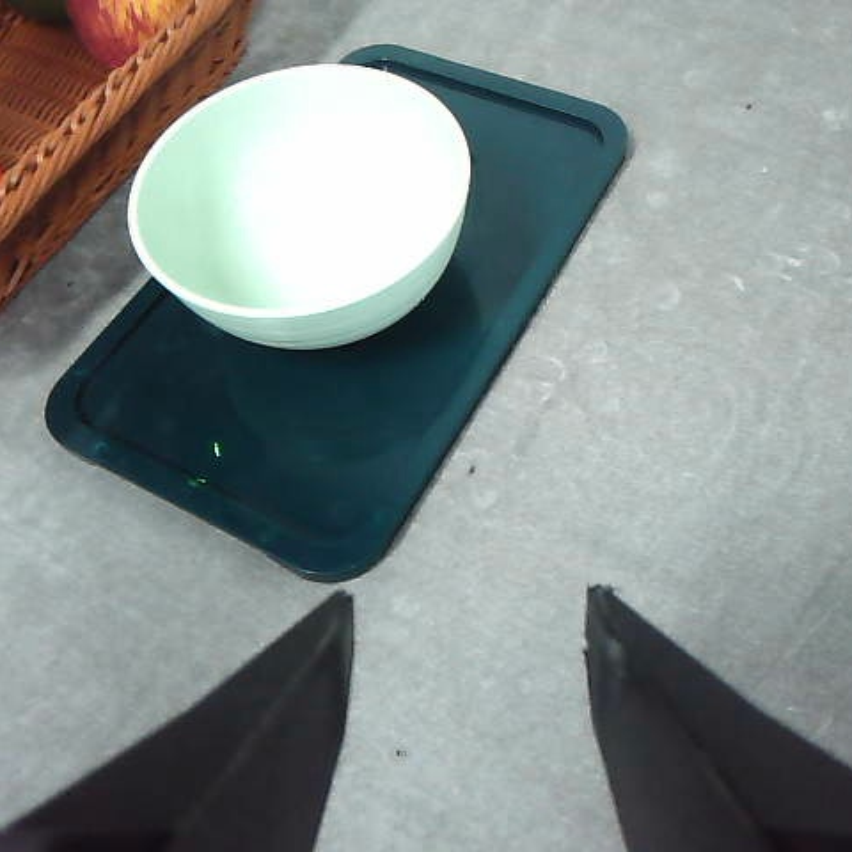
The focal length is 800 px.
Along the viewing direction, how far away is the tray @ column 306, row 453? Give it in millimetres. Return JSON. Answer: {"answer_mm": 320}
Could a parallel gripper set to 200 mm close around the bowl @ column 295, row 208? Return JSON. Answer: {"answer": true}
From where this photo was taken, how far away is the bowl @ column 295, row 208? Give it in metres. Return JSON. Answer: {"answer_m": 0.362}
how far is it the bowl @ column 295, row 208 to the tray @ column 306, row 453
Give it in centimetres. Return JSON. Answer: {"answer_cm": 11.8}
